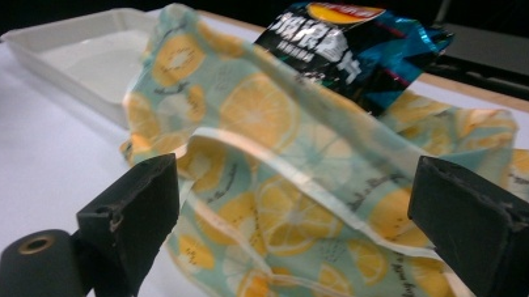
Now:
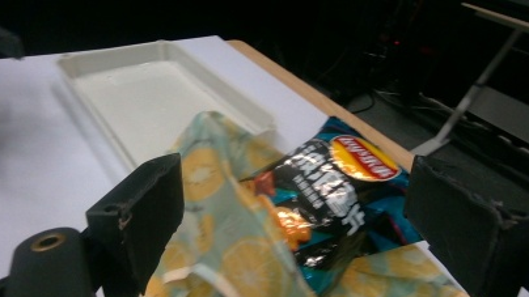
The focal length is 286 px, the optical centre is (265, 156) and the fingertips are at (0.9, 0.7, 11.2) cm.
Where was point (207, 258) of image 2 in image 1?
[204, 122]
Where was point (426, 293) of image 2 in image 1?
[440, 133]
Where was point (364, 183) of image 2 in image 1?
[350, 27]
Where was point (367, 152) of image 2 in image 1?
[346, 6]
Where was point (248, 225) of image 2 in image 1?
[238, 70]
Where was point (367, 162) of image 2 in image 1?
[349, 11]
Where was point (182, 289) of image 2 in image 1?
[187, 178]
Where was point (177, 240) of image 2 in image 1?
[169, 128]
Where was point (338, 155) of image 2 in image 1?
[317, 12]
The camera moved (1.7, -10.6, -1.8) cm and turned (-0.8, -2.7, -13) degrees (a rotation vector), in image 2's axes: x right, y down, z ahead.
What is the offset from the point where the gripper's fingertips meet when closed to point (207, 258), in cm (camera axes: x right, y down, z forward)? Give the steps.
In image 1: (204, 122)
Lens distortion: small
With the camera's turn undone = (204, 122) rotated by (0.8, 2.7, 13) degrees = (227, 107)
Disparity in y = 107 - 258 = -151 px
Pixels from centre = 107 - 156 = -49 px
Depth = (focal length * move down - pixels from centre * move ahead) / disparity = (286 * (-10.6) - (-49) * (-1.8)) / (-151) = (-3031.6 - 88.2) / (-151) = -3119.8 / (-151) = 20.7 cm
Right of the camera = (x - centre x) * depth / focal length = (207 - 265) * 20.7 / 286 = -4.2 cm
Down from the camera = (y - centre y) * depth / focal length = (258 - 156) * 20.7 / 286 = 7.4 cm
Offset = (right, down, depth) - fingertips = (-4.2, 7.4, 20.7) - (0.9, 0.7, 11.2) = (-5.1, 6.7, 9.5) cm
Would closing now pinch that exact spot? no
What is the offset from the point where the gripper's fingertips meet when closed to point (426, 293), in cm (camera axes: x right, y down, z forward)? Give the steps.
In image 1: (440, 133)
Lens distortion: small
With the camera's turn undone = (440, 133) rotated by (0.8, 2.7, 13) degrees = (460, 171)
Disparity in y = 171 - 293 = -122 px
Pixels from centre = 171 - 156 = 15 px
Depth = (focal length * move down - pixels from centre * move ahead) / disparity = (286 * (-10.6) - 15 * (-1.8)) / (-122) = (-3031.6 - (-27)) / (-122) = -3004.6 / (-122) = 24.6 cm
Right of the camera ~ 14.0 cm
Down from the camera ~ 12.0 cm
Offset = (right, down, depth) - fingertips = (14.0, 12.0, 24.6) - (0.9, 0.7, 11.2) = (13.1, 11.3, 13.4) cm
Would closing now pinch that exact spot? no
